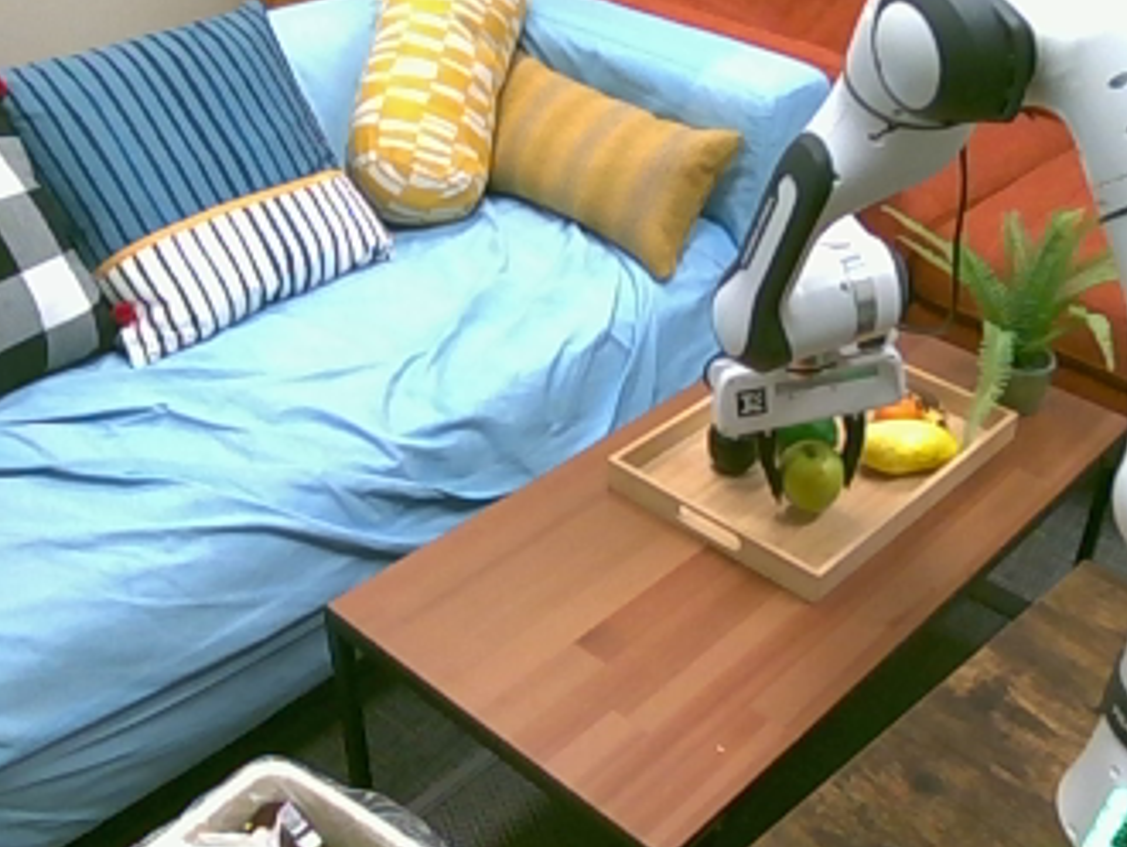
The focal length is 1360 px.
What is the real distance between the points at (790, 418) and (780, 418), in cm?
1.1
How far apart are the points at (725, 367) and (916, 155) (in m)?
0.378
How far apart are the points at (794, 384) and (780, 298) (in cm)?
23.6
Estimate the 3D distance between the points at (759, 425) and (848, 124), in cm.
41.0
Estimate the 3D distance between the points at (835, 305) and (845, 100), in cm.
20.3
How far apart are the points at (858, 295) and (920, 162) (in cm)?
18.3
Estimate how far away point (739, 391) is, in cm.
136.7
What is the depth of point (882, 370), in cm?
137.8
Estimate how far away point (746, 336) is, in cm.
119.6
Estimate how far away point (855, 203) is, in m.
1.072
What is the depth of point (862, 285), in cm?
120.4
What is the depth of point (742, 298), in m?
1.190
